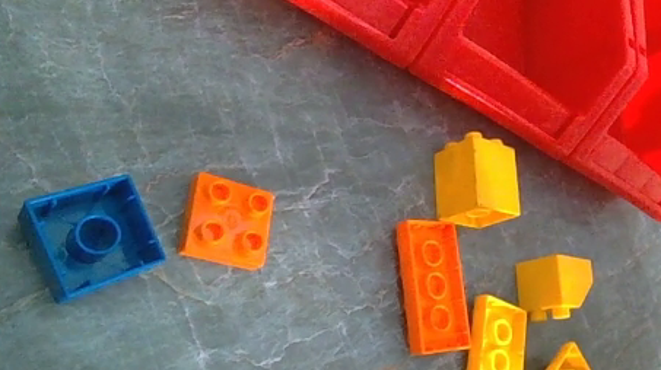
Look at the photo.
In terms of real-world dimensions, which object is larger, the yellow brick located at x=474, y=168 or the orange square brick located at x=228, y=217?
the yellow brick
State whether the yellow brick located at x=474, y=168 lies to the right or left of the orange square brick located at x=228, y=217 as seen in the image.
right
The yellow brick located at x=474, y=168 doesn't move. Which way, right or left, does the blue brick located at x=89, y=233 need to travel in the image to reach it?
right
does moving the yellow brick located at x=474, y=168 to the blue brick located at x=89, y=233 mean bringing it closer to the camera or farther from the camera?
closer
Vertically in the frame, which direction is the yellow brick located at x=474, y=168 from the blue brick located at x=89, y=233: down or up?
up
